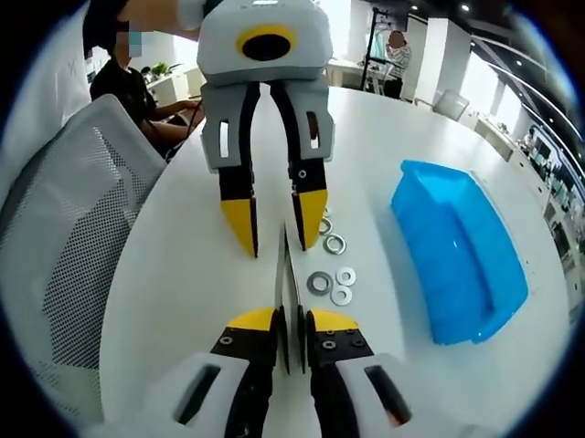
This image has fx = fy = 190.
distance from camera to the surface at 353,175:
22 cm
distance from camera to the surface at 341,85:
219 cm
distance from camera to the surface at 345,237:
16 cm
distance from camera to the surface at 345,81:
209 cm
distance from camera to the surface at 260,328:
8 cm
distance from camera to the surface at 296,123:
12 cm
